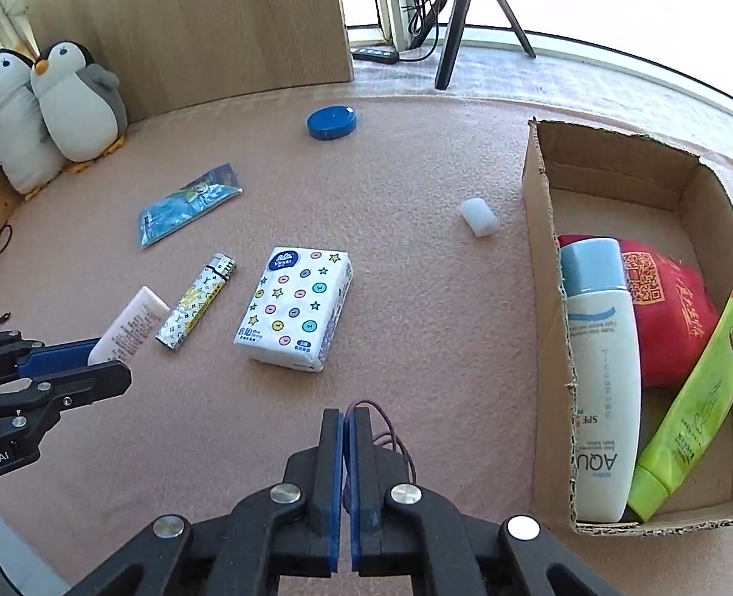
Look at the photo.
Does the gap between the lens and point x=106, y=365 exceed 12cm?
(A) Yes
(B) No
A
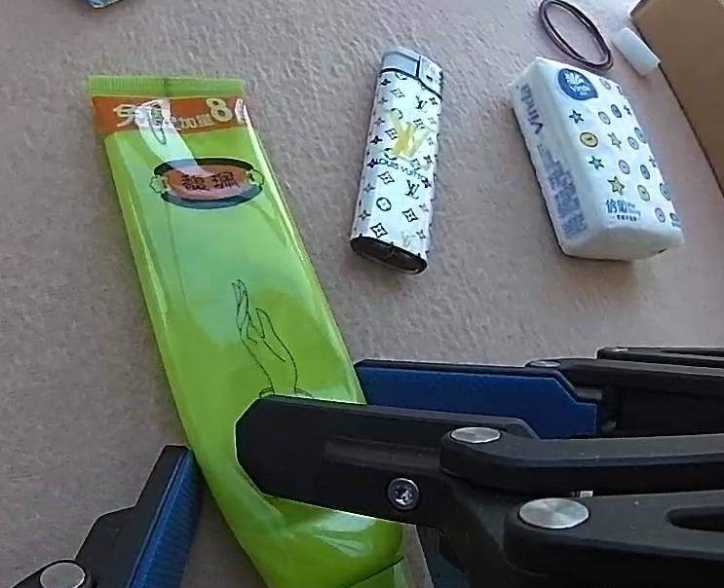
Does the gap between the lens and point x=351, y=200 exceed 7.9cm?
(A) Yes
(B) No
A
